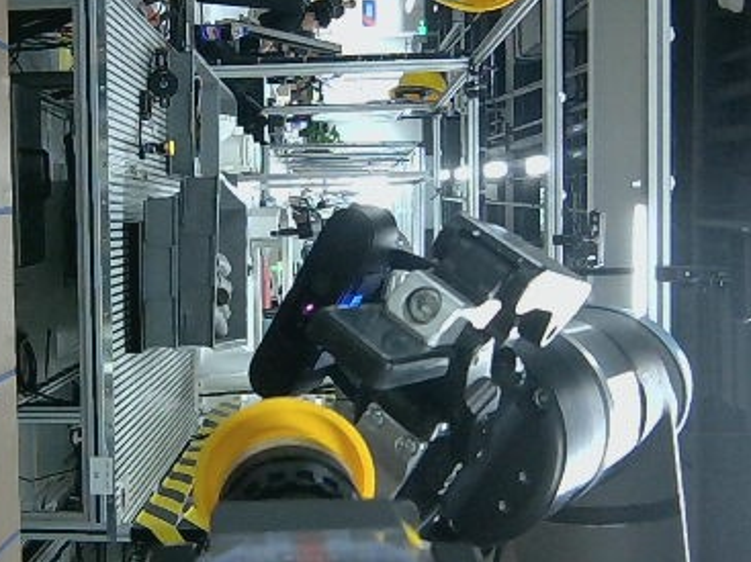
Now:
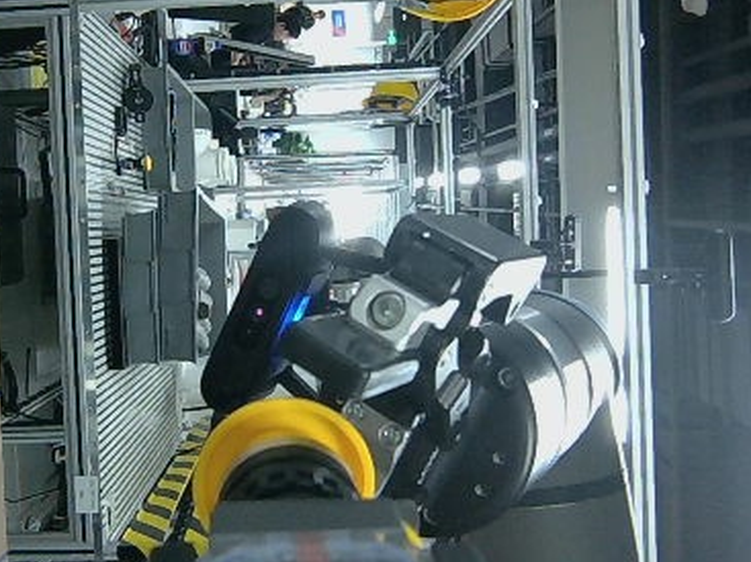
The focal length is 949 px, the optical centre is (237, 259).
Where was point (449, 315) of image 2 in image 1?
moved
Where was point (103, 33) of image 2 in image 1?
[129, 17]
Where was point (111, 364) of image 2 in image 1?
[129, 347]
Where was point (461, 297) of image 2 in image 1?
moved
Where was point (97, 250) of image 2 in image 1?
[117, 233]
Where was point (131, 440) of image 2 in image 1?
[148, 423]
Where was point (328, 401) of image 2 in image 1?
moved
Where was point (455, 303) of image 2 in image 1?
moved
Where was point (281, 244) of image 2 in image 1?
moved
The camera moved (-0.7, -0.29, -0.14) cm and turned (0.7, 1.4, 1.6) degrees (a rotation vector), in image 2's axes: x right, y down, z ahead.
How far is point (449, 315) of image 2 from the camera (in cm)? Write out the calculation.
In image 1: it moved, so can't triangulate
Depth: about 24.2 cm
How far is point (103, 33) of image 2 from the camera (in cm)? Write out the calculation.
In image 1: (129, 17)
Lens distortion: small
Corrected for the turn = (129, 17) rotated by (-0.7, -1.4, -1.6) degrees = (99, 32)
Parallax in x = 99 - 103 = -4 px, too small to triangulate
Depth: about 231.5 cm
